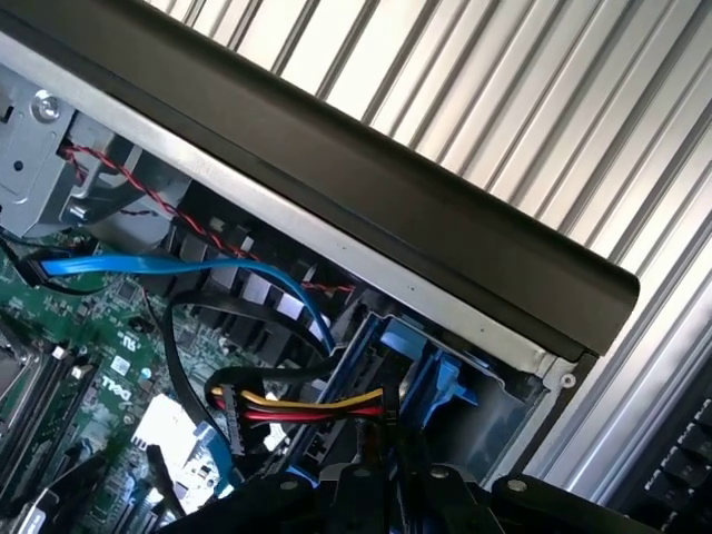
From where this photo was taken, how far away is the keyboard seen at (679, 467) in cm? approximately 27.8 centimetres
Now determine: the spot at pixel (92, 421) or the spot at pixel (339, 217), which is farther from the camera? the spot at pixel (92, 421)
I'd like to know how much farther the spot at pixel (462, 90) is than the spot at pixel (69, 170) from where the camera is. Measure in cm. approximately 6.7 centimetres
